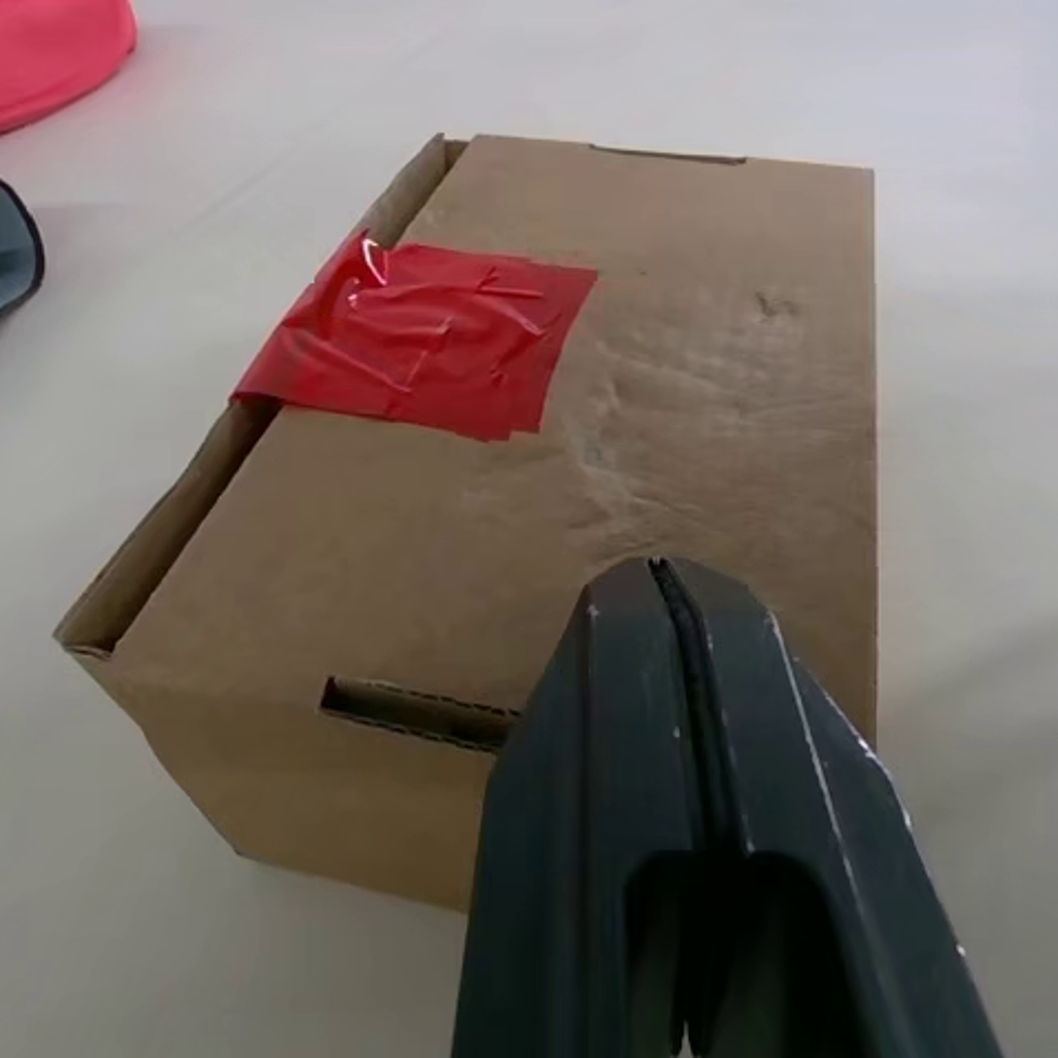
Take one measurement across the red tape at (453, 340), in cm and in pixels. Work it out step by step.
True size ≈ 4.2 cm
Edge pixels: (289, 312), (555, 358)
Size in pixels = √((555 - 289)² + (358 - 312)²) = 270 px
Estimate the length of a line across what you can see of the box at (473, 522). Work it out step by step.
True size ≈ 9.0 cm
Edge pixels: (142, 522), (875, 522)
Size in pixels = 875 - 142 = 733 px
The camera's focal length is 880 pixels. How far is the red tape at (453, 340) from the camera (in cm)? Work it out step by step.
Distance = focal length × true size / size in pixels = 880 × 4.2 / 270 = 13.7 cm
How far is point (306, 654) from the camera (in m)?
0.092
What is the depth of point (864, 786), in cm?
6.2
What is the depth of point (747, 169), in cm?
17.0
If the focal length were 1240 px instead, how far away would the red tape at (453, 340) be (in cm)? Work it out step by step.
Distance = focal length × true size / size in pixels = 1240 × 4.2 / 270 = 19.3 cm
